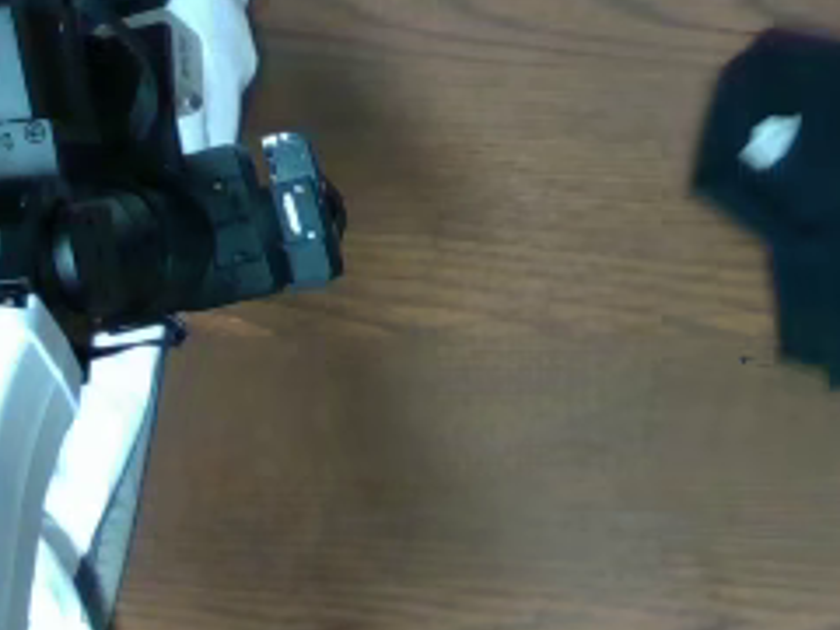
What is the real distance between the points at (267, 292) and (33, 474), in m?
0.202
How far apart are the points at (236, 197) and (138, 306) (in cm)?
6.5
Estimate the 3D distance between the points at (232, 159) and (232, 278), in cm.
5.2
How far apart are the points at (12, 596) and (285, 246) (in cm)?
26.5
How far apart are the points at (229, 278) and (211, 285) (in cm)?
0.9
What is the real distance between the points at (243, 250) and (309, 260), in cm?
3.0
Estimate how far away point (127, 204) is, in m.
0.650
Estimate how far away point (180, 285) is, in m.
0.687
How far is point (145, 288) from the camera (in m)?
0.659
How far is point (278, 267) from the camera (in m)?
0.709
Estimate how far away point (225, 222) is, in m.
0.697
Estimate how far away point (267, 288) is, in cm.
69.9
